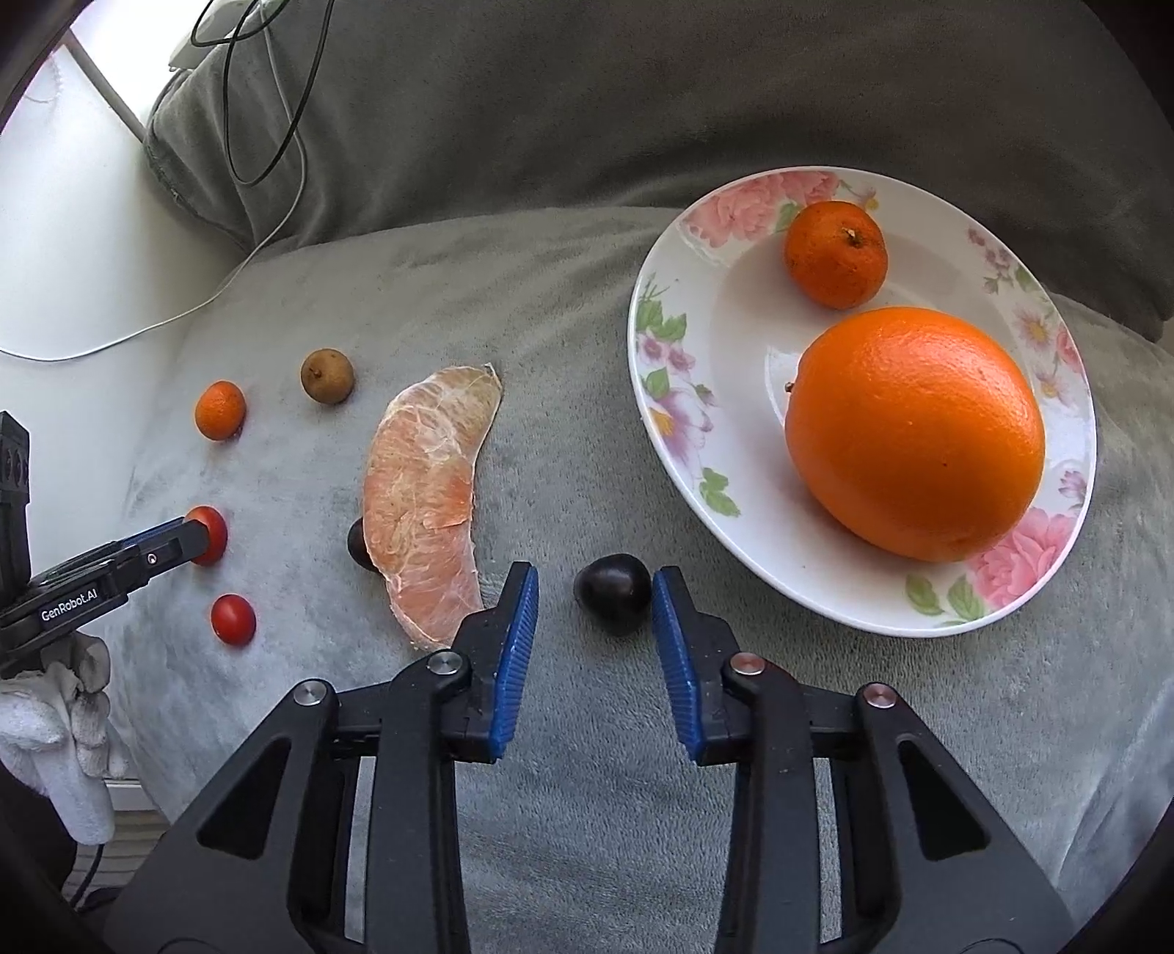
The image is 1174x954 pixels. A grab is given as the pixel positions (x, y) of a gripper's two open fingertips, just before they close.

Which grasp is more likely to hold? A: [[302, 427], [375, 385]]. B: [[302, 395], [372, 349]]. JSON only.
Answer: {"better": "B", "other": "slips"}

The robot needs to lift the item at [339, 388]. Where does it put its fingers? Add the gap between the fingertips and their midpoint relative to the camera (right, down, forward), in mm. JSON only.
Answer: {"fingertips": [[309, 422], [363, 343]], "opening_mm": 47, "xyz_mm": [-125, -40, 195]}

